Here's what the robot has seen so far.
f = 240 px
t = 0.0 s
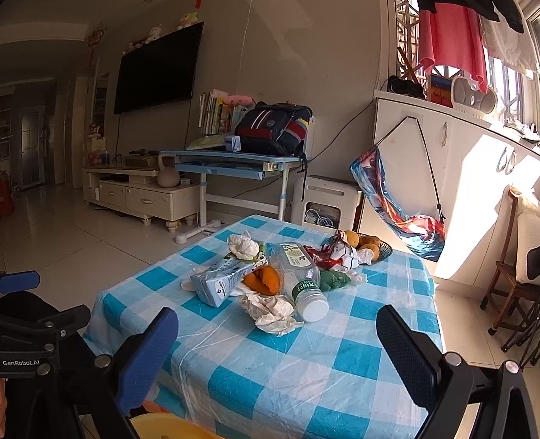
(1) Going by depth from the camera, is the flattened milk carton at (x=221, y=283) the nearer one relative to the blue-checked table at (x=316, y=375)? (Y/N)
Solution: N.
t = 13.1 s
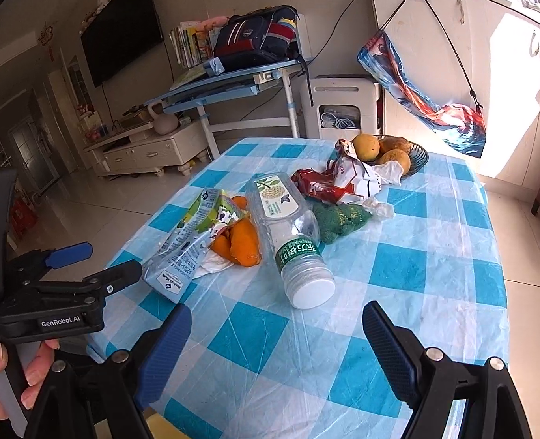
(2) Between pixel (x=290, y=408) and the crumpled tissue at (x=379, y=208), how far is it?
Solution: ~8.6 in.
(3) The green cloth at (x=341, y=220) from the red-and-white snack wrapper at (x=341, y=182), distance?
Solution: ~1.7 in.
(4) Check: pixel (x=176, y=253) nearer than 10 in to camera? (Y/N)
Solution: Y.
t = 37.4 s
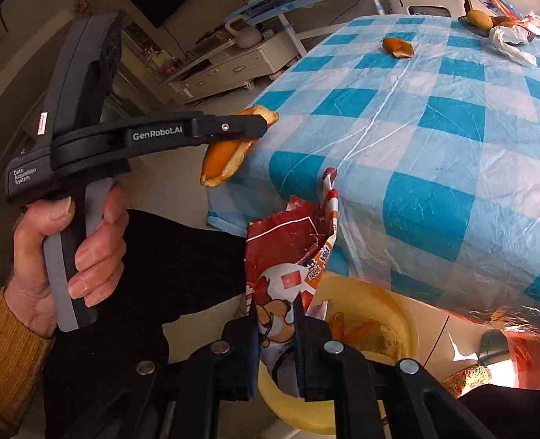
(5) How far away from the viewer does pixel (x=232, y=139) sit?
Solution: ~6.3 in.
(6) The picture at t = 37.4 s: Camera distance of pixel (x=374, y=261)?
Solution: ~7.8 in.
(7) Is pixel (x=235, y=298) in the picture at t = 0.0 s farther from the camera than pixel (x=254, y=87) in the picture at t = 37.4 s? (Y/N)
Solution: N.
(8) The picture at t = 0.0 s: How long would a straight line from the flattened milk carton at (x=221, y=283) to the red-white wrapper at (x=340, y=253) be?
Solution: ~8.3 in.
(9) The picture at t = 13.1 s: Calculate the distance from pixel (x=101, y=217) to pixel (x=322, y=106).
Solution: ~63.9 in.
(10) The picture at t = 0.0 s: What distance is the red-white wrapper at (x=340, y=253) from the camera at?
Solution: ~15.9 in.
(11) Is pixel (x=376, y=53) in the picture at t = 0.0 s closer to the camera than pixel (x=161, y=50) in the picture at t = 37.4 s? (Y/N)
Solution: Y.
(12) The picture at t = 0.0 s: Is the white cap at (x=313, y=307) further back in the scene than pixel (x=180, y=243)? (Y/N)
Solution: N.
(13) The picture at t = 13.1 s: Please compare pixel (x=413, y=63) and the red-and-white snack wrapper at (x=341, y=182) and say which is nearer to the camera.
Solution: The red-and-white snack wrapper at (x=341, y=182).
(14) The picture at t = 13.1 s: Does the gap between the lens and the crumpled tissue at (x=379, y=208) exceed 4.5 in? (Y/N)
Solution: Y.
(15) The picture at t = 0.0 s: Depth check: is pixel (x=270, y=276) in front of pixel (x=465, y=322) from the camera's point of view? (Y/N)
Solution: Y.
